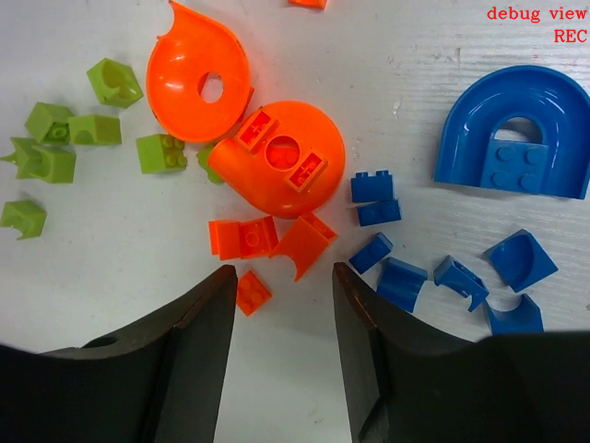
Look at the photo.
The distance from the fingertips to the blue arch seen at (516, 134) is 0.098 m.
